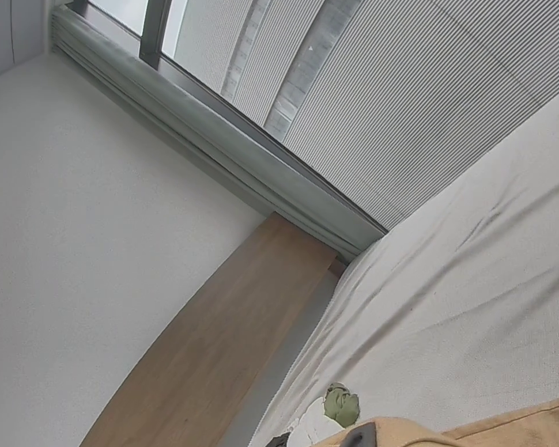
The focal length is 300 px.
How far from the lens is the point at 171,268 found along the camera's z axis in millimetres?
1278

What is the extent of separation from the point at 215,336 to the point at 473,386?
101.1 cm

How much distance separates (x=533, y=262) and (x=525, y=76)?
31.03 inches

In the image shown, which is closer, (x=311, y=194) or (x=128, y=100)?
(x=311, y=194)

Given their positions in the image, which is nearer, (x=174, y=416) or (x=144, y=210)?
(x=174, y=416)

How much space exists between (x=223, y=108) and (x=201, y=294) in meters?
0.878

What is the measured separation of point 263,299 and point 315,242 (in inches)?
16.14

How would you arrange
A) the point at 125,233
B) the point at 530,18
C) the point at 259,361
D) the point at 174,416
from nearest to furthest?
1. the point at 530,18
2. the point at 174,416
3. the point at 259,361
4. the point at 125,233

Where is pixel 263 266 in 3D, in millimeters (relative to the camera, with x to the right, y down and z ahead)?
(-75, 187, 1347)

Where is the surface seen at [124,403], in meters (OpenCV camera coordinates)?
(-0.570, 0.572, 0.912)

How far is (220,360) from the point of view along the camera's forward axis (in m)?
1.066

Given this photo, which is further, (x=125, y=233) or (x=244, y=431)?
(x=125, y=233)

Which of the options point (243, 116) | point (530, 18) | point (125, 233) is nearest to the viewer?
point (530, 18)

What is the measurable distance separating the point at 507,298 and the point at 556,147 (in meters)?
0.358

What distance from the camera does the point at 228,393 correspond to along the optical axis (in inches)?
39.26

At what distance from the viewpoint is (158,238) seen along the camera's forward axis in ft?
4.387

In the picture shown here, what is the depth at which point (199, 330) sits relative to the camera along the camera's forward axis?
3.677ft

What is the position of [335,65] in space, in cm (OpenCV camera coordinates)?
(17.9, -60.4, 109.0)

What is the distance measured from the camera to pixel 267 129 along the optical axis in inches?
57.15

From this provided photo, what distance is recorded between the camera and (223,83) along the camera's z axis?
4.811 ft

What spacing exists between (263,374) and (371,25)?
52.08 inches

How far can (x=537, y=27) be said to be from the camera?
601mm

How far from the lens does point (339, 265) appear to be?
148.1 cm
